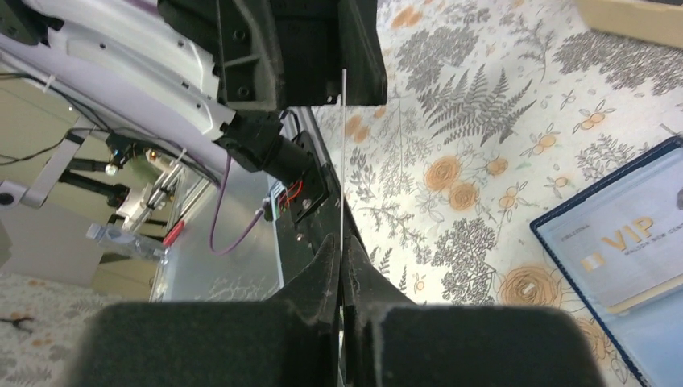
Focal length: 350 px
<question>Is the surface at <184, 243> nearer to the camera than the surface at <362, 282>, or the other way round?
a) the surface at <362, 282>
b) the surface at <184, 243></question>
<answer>a) the surface at <362, 282></answer>
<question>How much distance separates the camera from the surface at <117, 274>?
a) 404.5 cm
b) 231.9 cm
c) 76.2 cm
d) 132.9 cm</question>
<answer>b) 231.9 cm</answer>
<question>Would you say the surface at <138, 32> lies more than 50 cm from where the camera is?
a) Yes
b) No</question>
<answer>b) No</answer>
